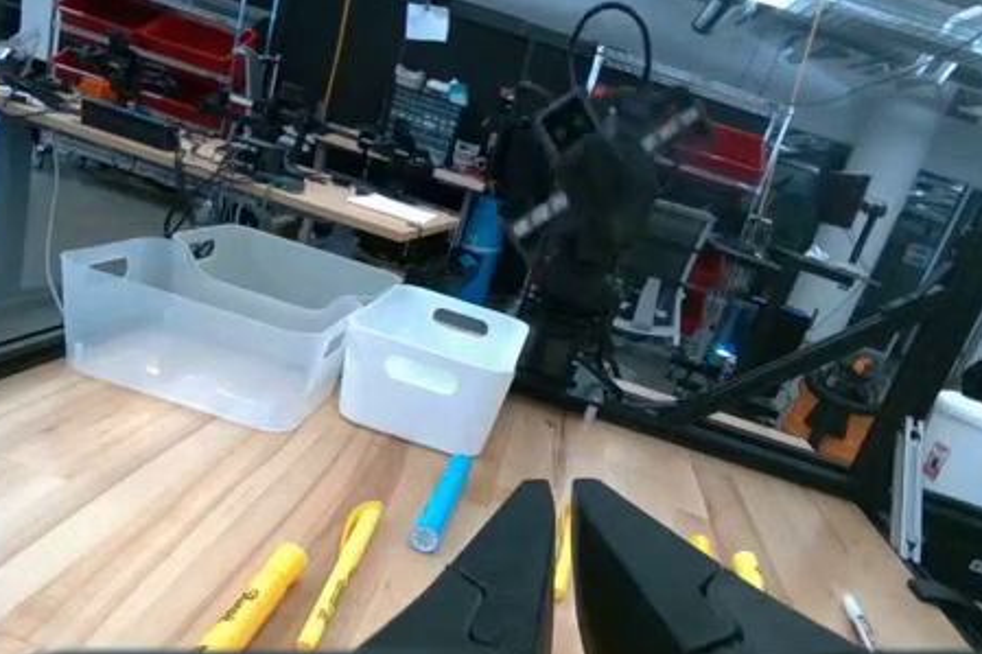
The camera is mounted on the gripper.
<question>Would you say the marker at (361, 519) is less than 19 centimeters from the gripper's fingertips?</question>
<answer>No</answer>
